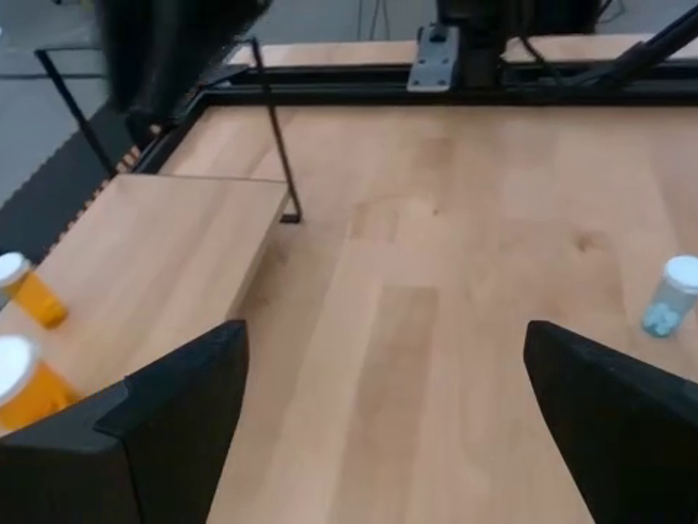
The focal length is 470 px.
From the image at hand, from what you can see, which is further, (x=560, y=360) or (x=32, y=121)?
(x=32, y=121)

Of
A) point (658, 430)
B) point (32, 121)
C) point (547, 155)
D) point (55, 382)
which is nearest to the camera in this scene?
point (658, 430)

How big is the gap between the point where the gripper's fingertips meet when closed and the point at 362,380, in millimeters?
245

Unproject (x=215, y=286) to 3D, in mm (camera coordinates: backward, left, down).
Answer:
(-366, 104, 19)

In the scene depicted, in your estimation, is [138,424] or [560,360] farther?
[560,360]

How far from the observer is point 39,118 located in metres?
2.574

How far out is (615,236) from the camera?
40.7cm

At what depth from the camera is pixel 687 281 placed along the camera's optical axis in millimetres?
296

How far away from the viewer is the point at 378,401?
1.092 ft

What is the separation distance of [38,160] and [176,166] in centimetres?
219.3

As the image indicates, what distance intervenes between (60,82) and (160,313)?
24.2cm

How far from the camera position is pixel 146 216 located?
0.434m

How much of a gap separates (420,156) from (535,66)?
196 mm

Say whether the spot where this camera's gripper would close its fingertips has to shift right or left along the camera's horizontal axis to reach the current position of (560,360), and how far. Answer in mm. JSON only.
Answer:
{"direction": "right", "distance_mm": 33}

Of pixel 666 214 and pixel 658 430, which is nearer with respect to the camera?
pixel 658 430

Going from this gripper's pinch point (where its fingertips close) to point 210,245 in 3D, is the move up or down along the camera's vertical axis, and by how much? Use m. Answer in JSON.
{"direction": "up", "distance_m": 0.034}

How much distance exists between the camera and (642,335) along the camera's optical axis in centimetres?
34.1

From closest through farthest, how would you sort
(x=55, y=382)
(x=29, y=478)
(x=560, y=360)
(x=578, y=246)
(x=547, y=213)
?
(x=29, y=478) < (x=560, y=360) < (x=55, y=382) < (x=578, y=246) < (x=547, y=213)

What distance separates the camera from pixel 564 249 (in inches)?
15.91

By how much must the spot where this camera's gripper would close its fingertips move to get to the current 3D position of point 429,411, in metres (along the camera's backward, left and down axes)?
(-0.214, -0.047, 0.082)

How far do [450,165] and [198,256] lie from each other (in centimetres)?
27.5

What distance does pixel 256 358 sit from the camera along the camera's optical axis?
1.212 feet

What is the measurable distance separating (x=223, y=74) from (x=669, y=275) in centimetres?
59.1

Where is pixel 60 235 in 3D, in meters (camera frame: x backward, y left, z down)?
(-1.834, 1.143, -0.107)

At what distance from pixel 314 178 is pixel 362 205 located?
7.5 cm

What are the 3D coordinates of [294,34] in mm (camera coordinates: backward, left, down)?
(-2876, 335, -1393)

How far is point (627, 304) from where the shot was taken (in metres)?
0.360
